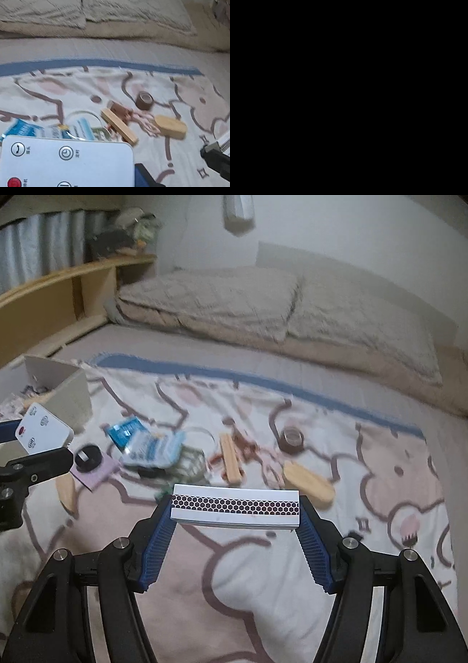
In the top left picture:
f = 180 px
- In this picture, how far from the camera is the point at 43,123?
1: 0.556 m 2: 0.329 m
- 2
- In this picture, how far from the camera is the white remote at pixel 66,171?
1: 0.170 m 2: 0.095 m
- 2
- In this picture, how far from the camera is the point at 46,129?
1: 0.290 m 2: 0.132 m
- 1
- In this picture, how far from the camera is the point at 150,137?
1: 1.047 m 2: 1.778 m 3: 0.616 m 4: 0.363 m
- 4
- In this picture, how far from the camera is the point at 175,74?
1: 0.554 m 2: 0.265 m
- 1
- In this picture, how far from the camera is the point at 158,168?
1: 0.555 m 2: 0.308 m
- 2
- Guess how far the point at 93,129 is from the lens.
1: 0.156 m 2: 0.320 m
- 2
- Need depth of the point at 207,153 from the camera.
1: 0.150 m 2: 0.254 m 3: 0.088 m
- 1
